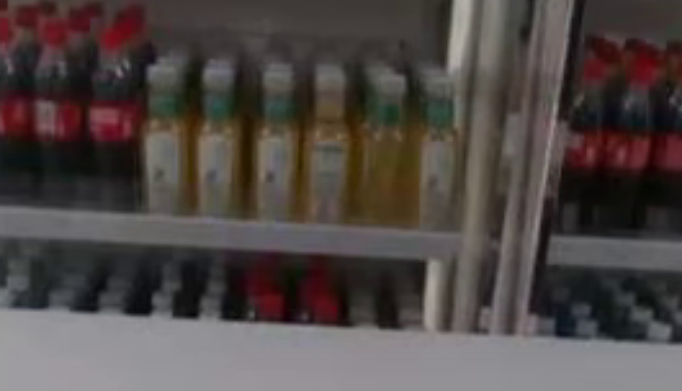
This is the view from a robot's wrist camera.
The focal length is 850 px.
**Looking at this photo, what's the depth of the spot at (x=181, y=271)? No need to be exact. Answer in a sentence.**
The spot at (x=181, y=271) has a depth from the camera of 135 centimeters.

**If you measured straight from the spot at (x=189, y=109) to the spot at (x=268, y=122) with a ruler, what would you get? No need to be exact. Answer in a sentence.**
From the spot at (x=189, y=109) to the spot at (x=268, y=122) it is 11 centimeters.

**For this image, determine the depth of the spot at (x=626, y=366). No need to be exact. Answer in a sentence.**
The scene depth at the spot at (x=626, y=366) is 60 centimeters.

